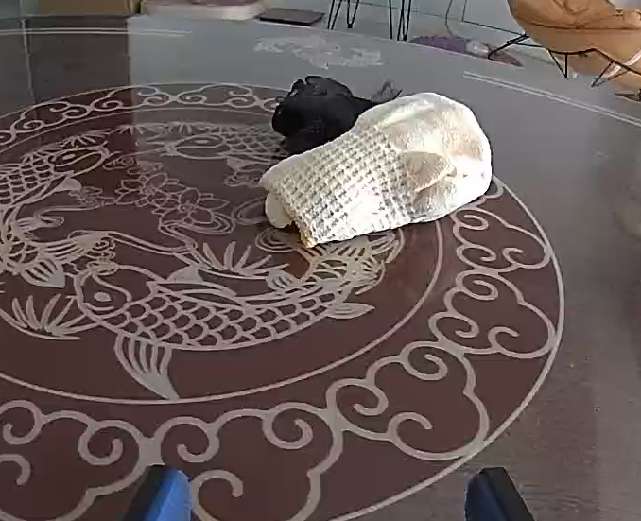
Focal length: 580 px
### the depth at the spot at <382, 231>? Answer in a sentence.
The distance from the camera to the spot at <382, 231> is 253 mm.

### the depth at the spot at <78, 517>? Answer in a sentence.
The distance from the camera to the spot at <78, 517> is 135 mm.

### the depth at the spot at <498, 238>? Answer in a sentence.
The distance from the camera to the spot at <498, 238> is 258 mm.

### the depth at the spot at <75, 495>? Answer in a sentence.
The distance from the camera to the spot at <75, 495> is 140 mm.

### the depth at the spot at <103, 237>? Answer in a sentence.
The distance from the camera to the spot at <103, 237> is 235 mm.

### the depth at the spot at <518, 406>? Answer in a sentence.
The distance from the camera to the spot at <518, 406> is 179 mm.

